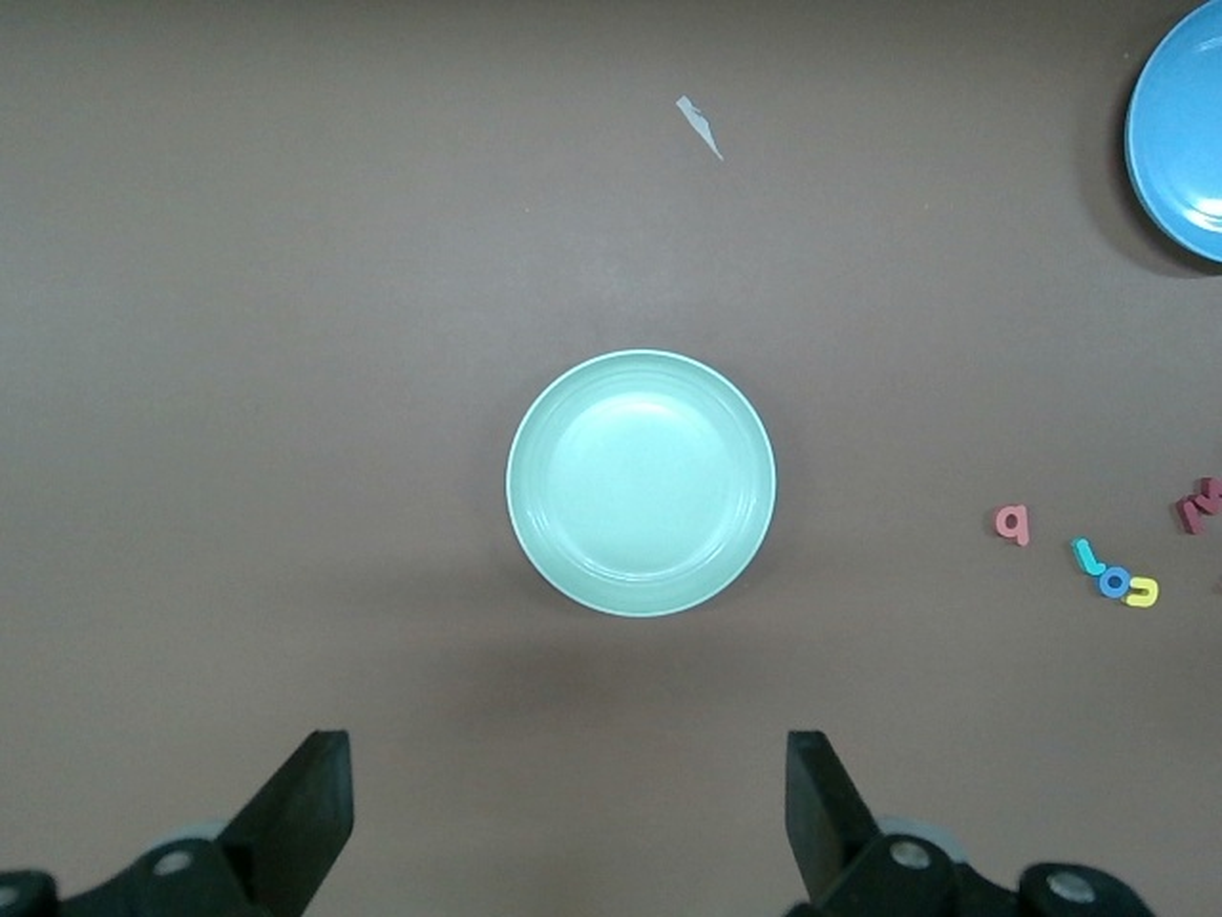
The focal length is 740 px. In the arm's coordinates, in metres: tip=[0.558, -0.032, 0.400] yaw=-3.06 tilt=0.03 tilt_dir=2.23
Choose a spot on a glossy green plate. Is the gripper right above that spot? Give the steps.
Glossy green plate: at (642, 472)
Going straight down, the gripper lands at: (595, 490)
Error right in the image: about 0.035 m
Error up in the image: about 0.013 m
Image right, in the arm's axes = (cos(yaw), sin(yaw)) = (cos(-3.06), sin(-3.06)) = (-0.997, -0.082)
Image up, in the arm's axes = (-sin(yaw), cos(yaw)) = (0.082, -0.997)
Move = error right * image right + error up * image up = 0.035 * (-0.997, -0.082) + 0.013 * (0.082, -0.997) = (-0.034, -0.016) m
Goal = tip + move = (0.558, -0.032) + (-0.034, -0.016) = (0.524, -0.048) m
Length of the move = sqrt((-0.034)^2 + (-0.016)^2) = 0.038 m
Lined up (within 0.02 m)? 0.038 >= 0.02, so no
